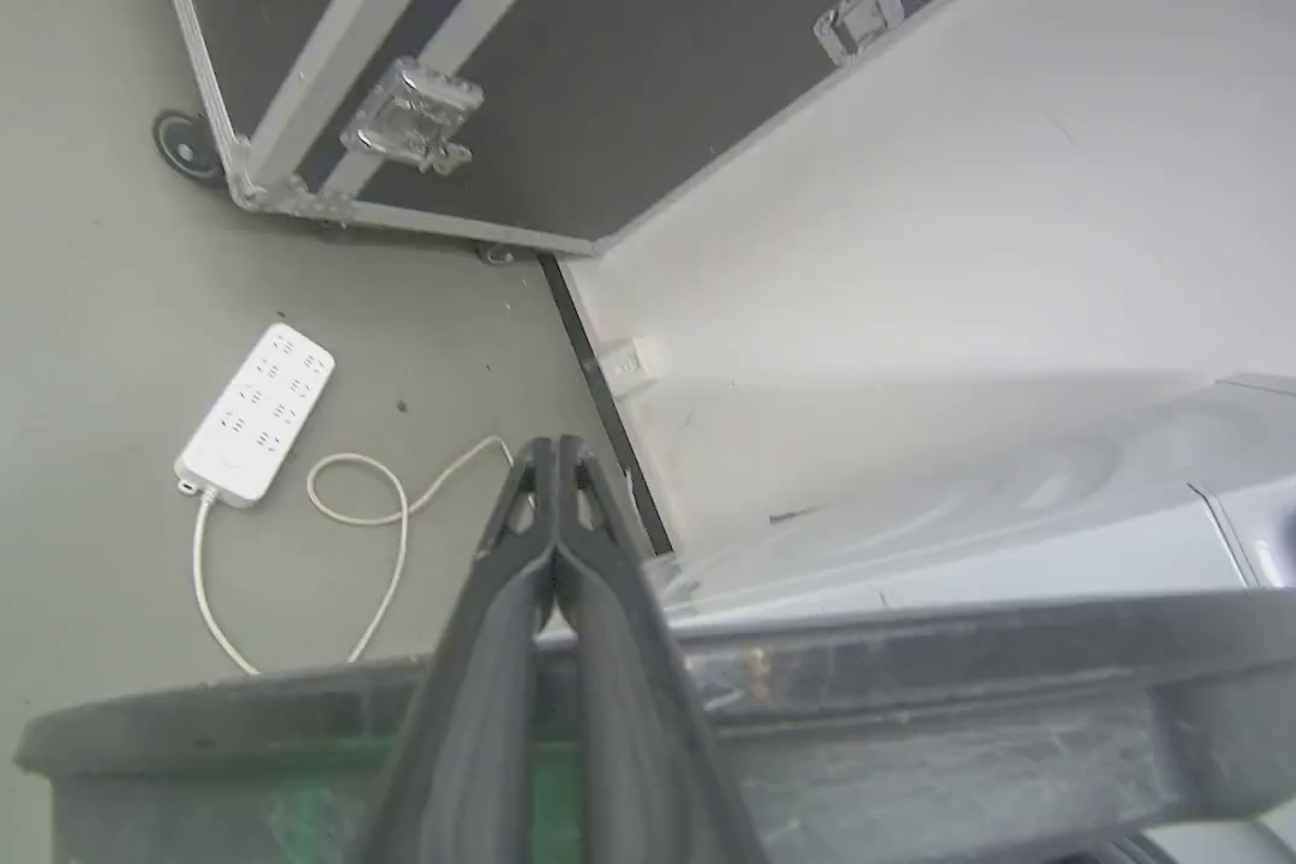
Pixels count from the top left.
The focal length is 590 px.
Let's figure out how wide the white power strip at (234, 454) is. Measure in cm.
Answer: 9.9 cm
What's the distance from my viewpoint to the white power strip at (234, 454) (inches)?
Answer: 26.9 in
